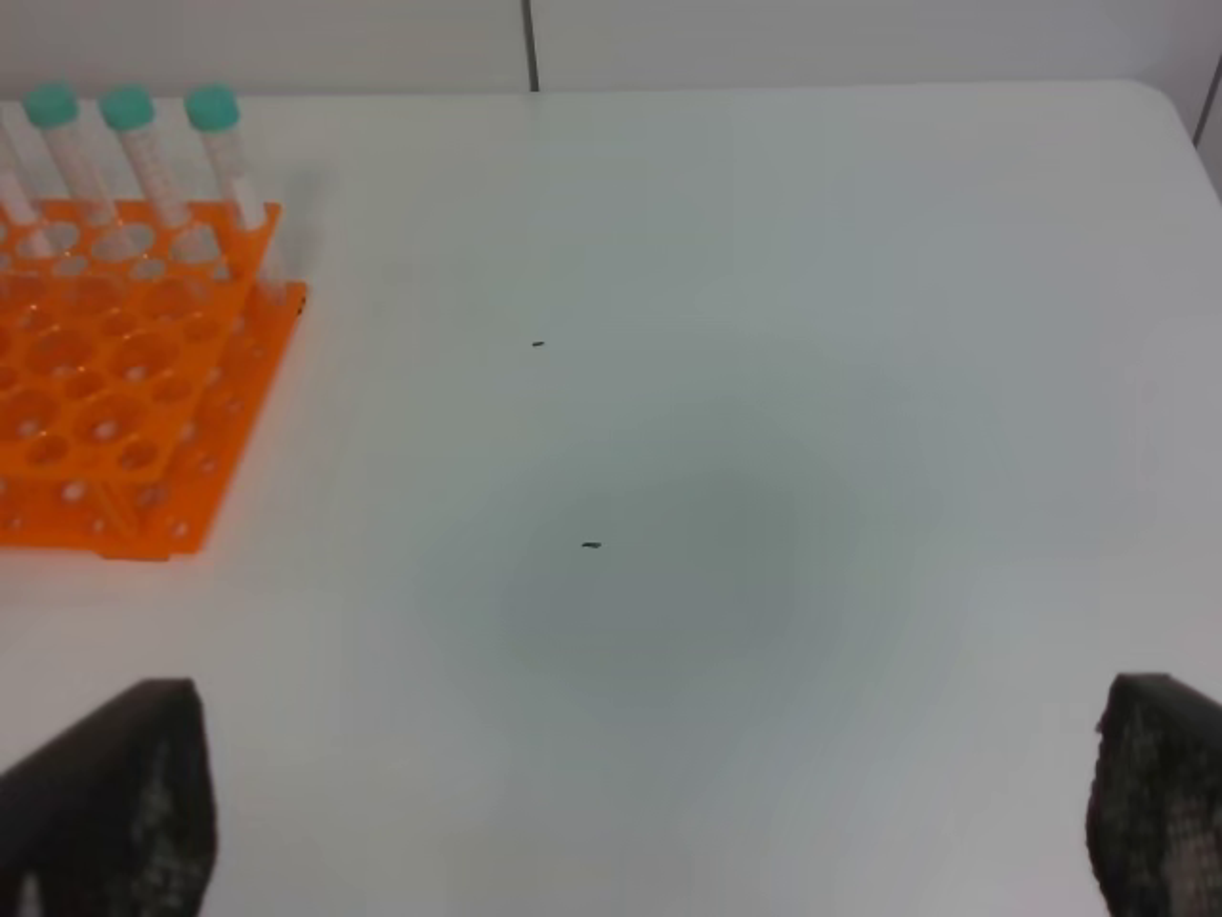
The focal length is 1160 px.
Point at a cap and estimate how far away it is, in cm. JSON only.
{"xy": [210, 104], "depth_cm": 49.7}
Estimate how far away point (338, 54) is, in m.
0.692
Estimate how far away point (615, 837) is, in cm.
39.0
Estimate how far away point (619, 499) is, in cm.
48.6
